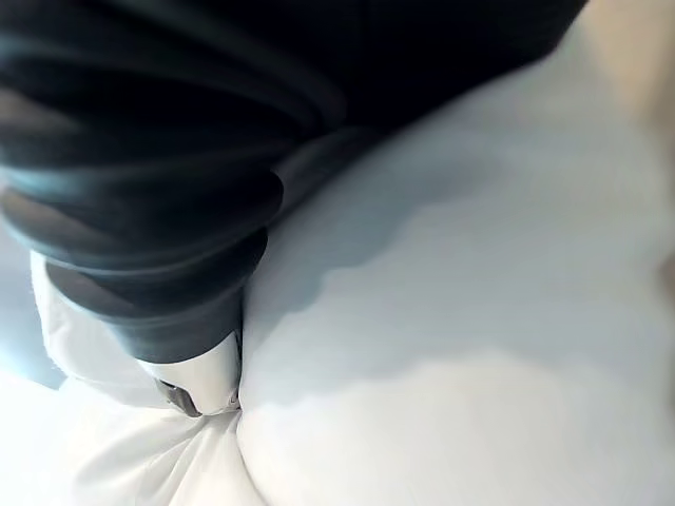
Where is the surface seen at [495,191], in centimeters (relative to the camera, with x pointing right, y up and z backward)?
(4.0, 1.8, -7.7)

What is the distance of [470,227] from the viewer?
3.09 inches

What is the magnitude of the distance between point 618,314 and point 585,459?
0.110 ft

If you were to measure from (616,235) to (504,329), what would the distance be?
3.3 cm

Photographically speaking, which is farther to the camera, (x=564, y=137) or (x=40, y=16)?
(x=564, y=137)

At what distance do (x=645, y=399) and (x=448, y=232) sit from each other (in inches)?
2.19

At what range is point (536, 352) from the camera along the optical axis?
0.250ft

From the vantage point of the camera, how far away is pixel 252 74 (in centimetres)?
4.6

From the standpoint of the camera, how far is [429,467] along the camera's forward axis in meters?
0.083

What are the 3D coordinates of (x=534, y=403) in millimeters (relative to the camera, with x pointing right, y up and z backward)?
(48, -32, -75)

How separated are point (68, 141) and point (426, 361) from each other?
3.18 inches

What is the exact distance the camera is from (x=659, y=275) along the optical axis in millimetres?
71

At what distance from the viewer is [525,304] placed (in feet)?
0.254

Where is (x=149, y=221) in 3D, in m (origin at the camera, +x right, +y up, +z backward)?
(-0.030, 0.007, -0.053)

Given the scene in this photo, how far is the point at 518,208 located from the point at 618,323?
0.034 m

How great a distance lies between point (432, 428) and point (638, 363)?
0.158 feet

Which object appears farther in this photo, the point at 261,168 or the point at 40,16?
the point at 261,168

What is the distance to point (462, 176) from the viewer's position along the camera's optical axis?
76mm

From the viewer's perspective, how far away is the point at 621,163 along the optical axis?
0.234 feet

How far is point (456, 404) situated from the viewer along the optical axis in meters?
0.079

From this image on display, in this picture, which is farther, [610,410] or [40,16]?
[610,410]
